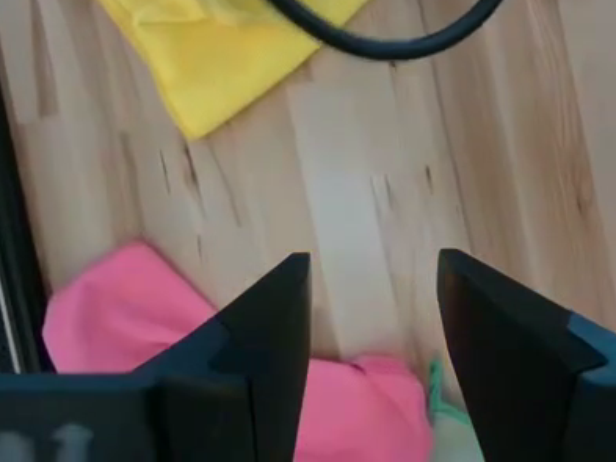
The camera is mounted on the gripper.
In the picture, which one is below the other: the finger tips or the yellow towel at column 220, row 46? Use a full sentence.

In the picture, the finger tips are below the yellow towel at column 220, row 46.

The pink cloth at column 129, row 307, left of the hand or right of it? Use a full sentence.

Measured against the claw, the pink cloth at column 129, row 307 lies left.

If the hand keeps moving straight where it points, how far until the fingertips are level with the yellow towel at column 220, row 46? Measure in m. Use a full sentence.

The gripper's remaining advance to be level with the yellow towel at column 220, row 46 is 0.254 meters.

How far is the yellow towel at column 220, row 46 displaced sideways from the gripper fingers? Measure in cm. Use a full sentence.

To line the gripper up with the yellow towel at column 220, row 46, it needs to move 8.1 centimeters left.

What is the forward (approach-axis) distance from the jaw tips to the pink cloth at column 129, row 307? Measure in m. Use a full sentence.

The gripper's remaining advance to be level with the pink cloth at column 129, row 307 is 0.214 meters.

